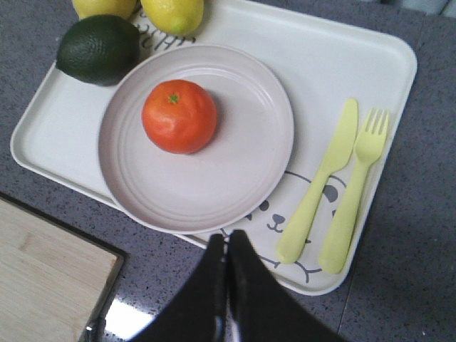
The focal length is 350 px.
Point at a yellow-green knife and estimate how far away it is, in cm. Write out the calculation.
Pixel: (320, 182)
Endpoints: (283, 262), (358, 109)
Span in pixels = sqrt((358 - 283)^2 + (262 - 109)^2) = 170 px
Real span: about 16.3 cm
Depth = focal length * real span / span in pixels = 350 * 16.3 / 170 = 33.6 cm
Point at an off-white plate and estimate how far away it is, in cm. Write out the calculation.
Pixel: (235, 172)
Endpoints: (98, 158), (293, 119)
Span in pixels = sqrt((293 - 98)^2 + (158 - 119)^2) = 199 px
Real span: about 19.8 cm
Depth = focal length * real span / span in pixels = 350 * 19.8 / 199 = 34.8 cm
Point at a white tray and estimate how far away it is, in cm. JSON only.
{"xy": [313, 50], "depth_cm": 37.5}
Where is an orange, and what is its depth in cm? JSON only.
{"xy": [179, 116], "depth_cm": 31.2}
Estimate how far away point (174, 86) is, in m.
0.324
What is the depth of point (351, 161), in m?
0.331
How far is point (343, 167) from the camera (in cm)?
33.0
